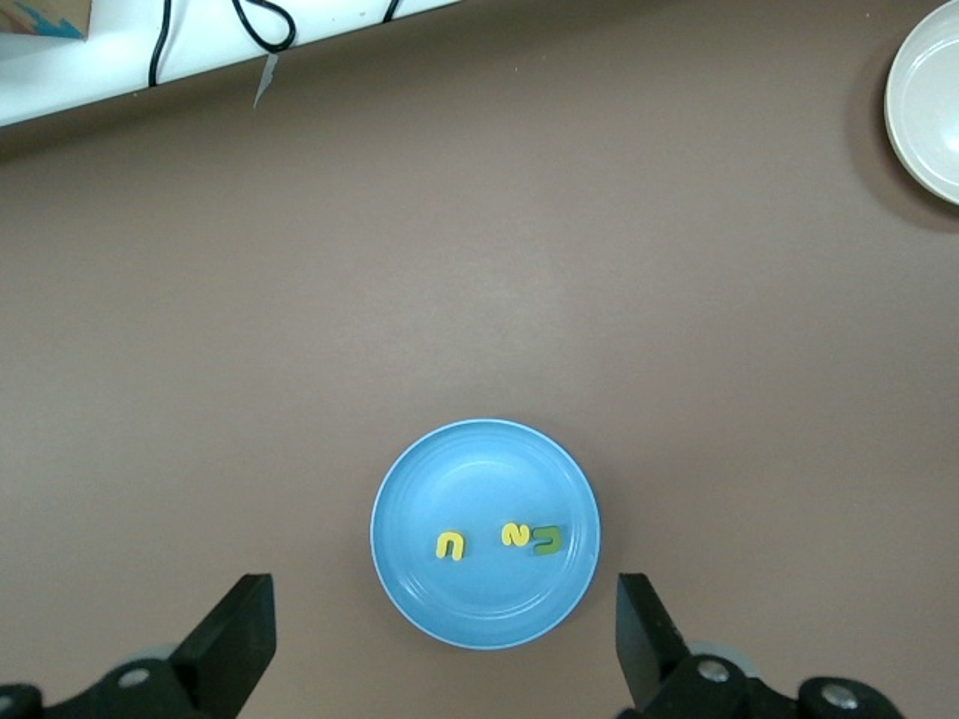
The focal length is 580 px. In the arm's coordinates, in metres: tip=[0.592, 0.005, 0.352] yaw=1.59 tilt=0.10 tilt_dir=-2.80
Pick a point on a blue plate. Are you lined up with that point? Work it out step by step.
Blue plate: at (481, 471)
Spot straight below the gripper: (487, 440)
Gap right in the image ≈ -0.006 m
Gap up in the image ≈ -0.027 m
Image right, in the arm's axes = (cos(yaw), sin(yaw)) = (cos(1.59), sin(1.59)) = (-0.019, 1.000)
Image up, in the arm's axes = (-sin(yaw), cos(yaw)) = (-1.000, -0.019)
Move = gap right * image right + gap up * image up = -0.006 * (-0.019, 1.000) + (-0.027) * (-1.000, -0.019) = (0.027, -0.005) m
Target = tip + move = (0.592, 0.005) + (0.027, -0.005) = (0.619, 0.000) m
Distance to move = sqrt(0.027^2 + (-0.005)^2) = 0.027 m
Lined up (within 0.02 m)? 0.027 >= 0.02, so no
